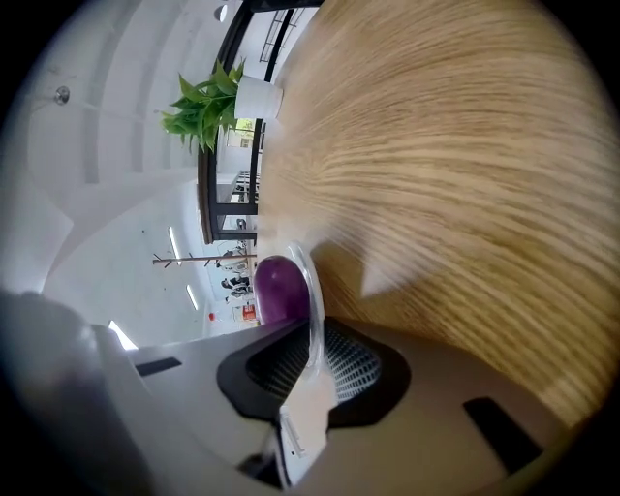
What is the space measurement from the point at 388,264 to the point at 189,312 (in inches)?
292.06

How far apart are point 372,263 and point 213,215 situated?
2.387ft

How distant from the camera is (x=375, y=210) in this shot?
2.70 inches

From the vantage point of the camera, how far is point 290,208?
19.2 centimetres

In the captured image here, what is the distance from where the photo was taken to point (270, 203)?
316 mm

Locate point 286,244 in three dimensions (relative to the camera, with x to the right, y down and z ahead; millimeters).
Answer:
(-39, -3, 215)

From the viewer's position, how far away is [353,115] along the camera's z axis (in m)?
0.073

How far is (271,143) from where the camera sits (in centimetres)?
32.0

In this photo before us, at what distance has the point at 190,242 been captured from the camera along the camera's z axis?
4495 mm

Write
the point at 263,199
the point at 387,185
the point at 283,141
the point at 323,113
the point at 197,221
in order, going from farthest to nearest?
1. the point at 197,221
2. the point at 263,199
3. the point at 283,141
4. the point at 323,113
5. the point at 387,185

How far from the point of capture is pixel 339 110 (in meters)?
0.083

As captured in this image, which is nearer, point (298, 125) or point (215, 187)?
point (298, 125)

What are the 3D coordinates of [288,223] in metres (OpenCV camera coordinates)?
(-0.034, -0.033, 0.202)

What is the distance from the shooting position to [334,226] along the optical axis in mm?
102

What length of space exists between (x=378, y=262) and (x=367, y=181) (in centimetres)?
4.2

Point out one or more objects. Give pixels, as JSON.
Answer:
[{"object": "eggplant", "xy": [279, 289]}]

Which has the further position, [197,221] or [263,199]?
[197,221]

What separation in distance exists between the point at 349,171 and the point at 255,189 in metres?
0.674
